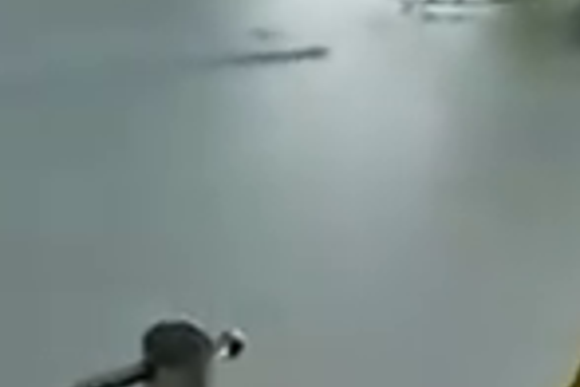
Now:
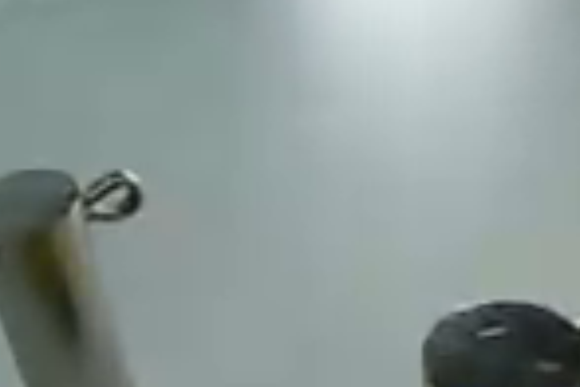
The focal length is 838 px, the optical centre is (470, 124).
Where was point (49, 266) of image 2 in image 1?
[194, 386]
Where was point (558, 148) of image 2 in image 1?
[478, 302]
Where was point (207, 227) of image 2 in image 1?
[223, 325]
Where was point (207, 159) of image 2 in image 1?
[220, 266]
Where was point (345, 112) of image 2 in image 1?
[323, 242]
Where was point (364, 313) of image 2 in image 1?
out of view
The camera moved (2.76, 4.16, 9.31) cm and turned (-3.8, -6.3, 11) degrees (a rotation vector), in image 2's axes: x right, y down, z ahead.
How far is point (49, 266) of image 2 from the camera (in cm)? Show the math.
Same point in image 1: (194, 386)
Lens distortion: too large to triangulate
Depth ≈ 11.1 cm
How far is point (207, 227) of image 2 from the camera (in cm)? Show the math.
Same point in image 1: (223, 325)
Lens distortion: too large to triangulate
Depth ≈ 22.5 cm
